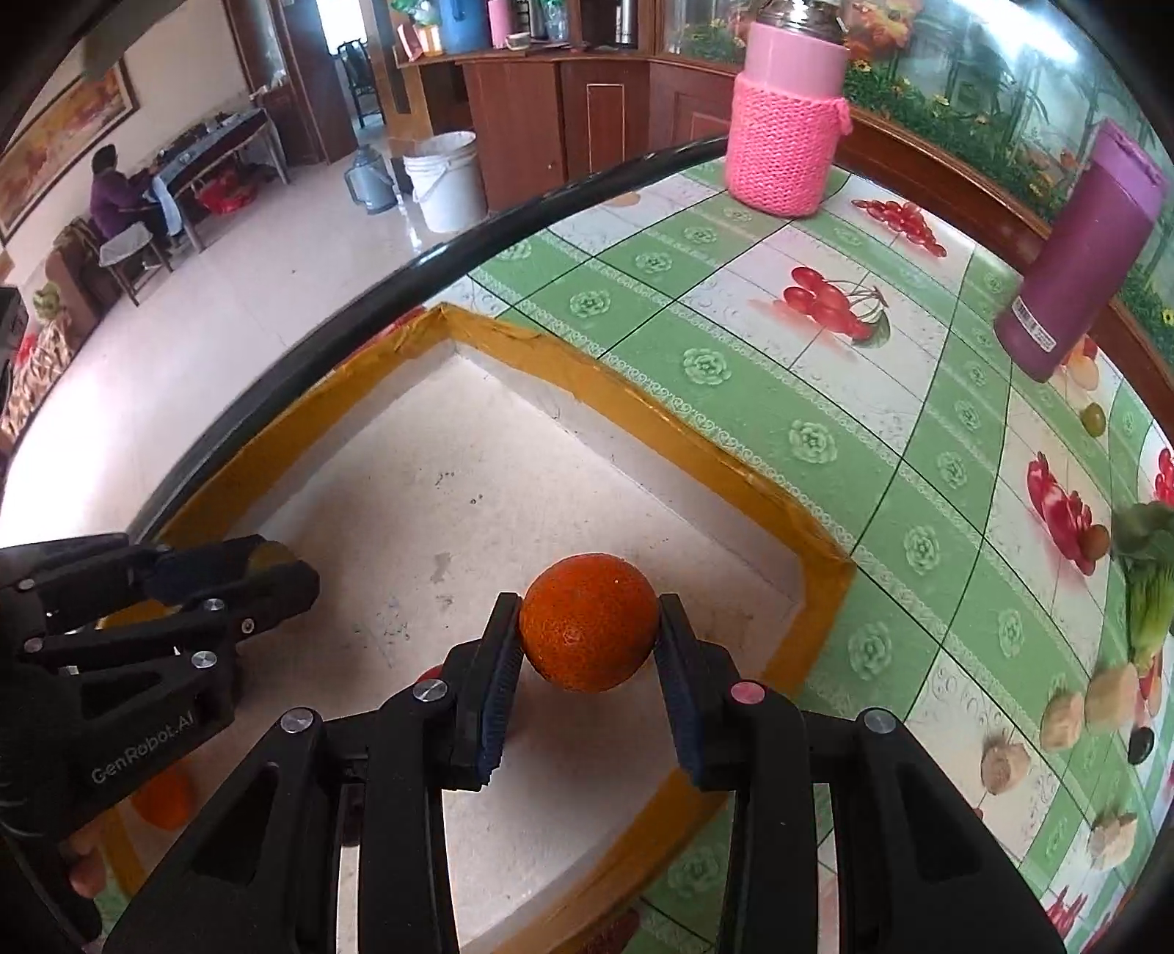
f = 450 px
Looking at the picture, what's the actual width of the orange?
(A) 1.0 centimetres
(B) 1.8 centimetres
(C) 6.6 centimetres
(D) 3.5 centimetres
(D) 3.5 centimetres
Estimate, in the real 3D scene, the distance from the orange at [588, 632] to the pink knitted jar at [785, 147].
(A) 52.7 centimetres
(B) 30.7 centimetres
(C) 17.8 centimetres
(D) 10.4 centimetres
(B) 30.7 centimetres
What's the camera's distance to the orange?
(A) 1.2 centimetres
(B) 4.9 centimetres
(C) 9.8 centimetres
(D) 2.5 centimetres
(C) 9.8 centimetres
